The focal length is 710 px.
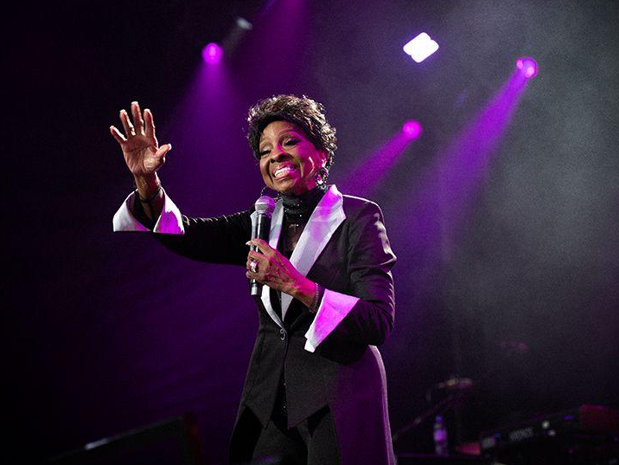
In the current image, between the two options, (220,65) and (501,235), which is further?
(501,235)

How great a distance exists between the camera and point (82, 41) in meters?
4.93

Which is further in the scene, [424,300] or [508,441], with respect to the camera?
[424,300]

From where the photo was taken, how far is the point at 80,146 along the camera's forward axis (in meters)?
4.96

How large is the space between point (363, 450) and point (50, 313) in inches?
129

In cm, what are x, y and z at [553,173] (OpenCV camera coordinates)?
(246, -59, 725)

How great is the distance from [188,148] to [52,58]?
4.06 ft

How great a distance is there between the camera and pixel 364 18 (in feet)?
20.3

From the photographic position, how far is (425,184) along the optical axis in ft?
24.1

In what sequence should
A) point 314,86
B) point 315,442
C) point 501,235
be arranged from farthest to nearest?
1. point 501,235
2. point 314,86
3. point 315,442

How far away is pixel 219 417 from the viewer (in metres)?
5.46

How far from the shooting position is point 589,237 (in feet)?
23.6

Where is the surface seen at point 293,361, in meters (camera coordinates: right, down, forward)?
(-0.05, 0.39, 2.17)

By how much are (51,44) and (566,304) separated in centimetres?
538

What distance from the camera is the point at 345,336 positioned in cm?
203

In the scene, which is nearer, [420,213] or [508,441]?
[508,441]

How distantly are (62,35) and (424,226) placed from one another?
4.06m

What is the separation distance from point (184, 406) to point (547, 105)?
4475 millimetres

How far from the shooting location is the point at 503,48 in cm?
669

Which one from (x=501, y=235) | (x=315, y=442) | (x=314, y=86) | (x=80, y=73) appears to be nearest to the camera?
(x=315, y=442)

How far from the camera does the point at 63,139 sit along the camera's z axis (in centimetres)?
488

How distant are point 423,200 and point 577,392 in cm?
243

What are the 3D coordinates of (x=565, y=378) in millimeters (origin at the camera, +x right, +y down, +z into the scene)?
(2560, 1462, 7194)
